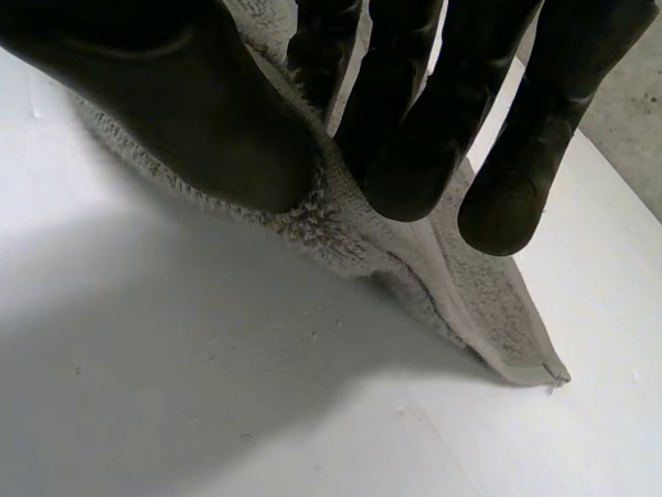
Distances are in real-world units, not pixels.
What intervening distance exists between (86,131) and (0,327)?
78 millimetres

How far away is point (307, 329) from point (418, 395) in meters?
0.051

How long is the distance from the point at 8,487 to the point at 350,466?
9.1 centimetres

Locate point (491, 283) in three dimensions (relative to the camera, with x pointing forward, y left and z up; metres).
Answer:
(0.216, -0.069, -0.015)

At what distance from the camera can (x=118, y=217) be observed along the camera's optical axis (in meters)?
0.159

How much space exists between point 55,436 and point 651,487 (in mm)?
274

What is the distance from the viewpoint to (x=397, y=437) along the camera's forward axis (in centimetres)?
17.3

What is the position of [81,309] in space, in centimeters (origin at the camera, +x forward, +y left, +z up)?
(13.5, 6.7, -1.6)

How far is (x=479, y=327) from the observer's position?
0.710 ft

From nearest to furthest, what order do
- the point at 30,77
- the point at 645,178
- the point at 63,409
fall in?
the point at 63,409
the point at 30,77
the point at 645,178

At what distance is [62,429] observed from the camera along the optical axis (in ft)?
0.381

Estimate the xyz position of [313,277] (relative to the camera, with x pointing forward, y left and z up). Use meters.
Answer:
(0.193, 0.007, -0.011)

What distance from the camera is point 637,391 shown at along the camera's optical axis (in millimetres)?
299

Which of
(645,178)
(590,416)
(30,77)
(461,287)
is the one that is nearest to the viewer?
(30,77)

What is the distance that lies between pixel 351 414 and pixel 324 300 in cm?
4.4

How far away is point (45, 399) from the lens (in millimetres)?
118

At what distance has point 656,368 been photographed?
0.336m

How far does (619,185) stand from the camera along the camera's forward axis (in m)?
0.578

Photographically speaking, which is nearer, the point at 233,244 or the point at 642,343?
the point at 233,244

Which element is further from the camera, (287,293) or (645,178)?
(645,178)

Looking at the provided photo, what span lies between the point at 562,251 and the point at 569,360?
0.109 meters

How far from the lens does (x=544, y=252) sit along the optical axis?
33.8 centimetres

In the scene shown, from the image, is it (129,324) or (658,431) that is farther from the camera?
(658,431)
